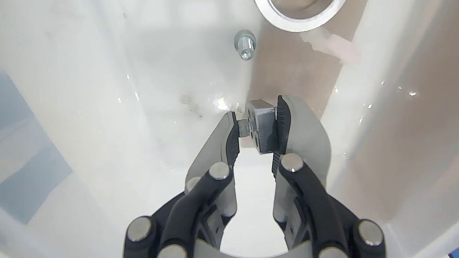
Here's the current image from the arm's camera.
- the small grey square nut at 261,130 depth estimate (inches): 4.8
- the small bolt at 244,44 grasp width (inches): 0.5
- viewer distance to the small bolt at 244,44 (inches): 5.0
